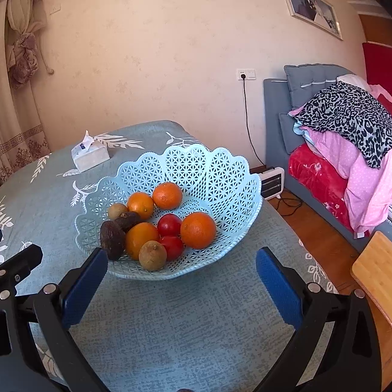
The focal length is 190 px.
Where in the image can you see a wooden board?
(390,280)

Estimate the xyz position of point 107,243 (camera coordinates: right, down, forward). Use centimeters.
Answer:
(-8.3, 4.5, 15.6)

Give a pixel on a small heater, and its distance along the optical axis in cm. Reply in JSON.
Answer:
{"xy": [272, 182], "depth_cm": 130.5}

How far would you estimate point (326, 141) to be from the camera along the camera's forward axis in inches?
37.45

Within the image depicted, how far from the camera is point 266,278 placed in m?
0.093

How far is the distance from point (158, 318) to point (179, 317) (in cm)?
1.9

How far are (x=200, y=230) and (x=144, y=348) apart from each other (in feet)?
0.395

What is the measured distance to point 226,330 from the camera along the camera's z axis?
11.5cm

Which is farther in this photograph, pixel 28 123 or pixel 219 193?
pixel 28 123

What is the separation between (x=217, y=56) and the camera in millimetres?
1059

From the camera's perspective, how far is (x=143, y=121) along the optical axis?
1151 millimetres

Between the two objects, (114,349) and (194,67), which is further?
(194,67)

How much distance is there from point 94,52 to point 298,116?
58.37 inches

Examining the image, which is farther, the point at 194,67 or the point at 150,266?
the point at 194,67

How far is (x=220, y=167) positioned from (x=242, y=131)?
132.8cm

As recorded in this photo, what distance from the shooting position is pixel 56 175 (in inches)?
16.52

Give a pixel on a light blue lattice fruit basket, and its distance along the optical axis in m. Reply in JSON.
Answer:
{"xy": [206, 169], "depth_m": 0.268}

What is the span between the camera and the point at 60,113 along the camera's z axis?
2.972ft

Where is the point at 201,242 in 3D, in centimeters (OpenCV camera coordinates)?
(0.5, 4.5, 17.7)

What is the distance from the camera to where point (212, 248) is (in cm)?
18.1
